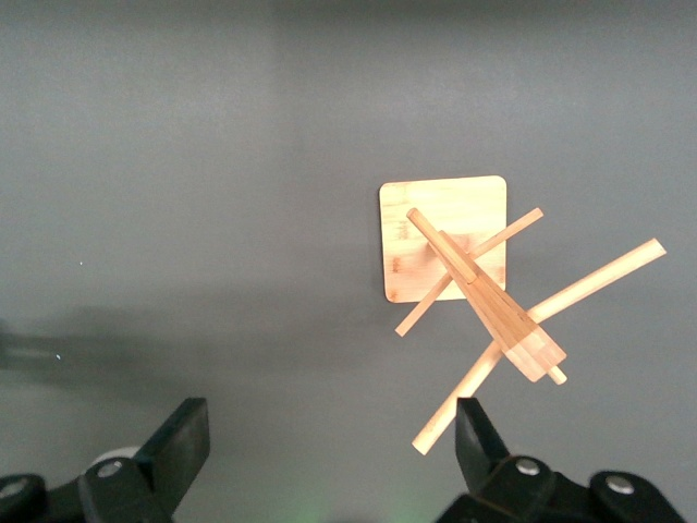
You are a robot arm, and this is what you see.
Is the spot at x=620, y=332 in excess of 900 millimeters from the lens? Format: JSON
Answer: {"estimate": false}
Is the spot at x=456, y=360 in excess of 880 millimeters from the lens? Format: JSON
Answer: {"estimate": false}
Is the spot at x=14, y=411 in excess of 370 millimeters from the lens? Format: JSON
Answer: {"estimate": true}
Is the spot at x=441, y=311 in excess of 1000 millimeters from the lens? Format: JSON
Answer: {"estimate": false}
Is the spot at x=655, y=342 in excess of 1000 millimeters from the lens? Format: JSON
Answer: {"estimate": false}
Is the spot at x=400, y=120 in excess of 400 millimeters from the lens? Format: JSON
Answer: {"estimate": true}
